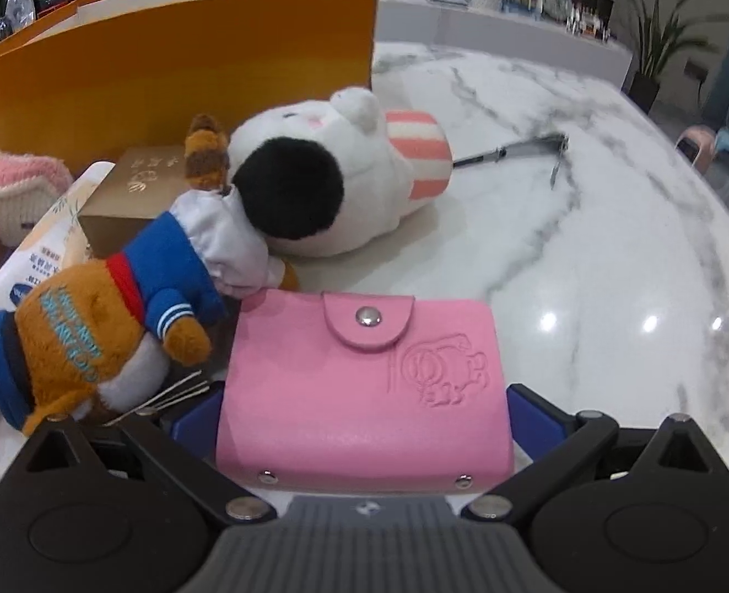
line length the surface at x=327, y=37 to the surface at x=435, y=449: 20.3 cm.
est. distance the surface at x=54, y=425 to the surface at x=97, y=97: 21.0 cm.
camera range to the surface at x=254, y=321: 12.9 cm.
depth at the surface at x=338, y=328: 12.4 cm.
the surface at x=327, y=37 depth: 18.8 cm.
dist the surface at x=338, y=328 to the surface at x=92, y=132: 21.5 cm.
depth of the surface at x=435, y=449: 10.8 cm.
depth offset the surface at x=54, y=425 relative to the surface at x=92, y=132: -13.3 cm.
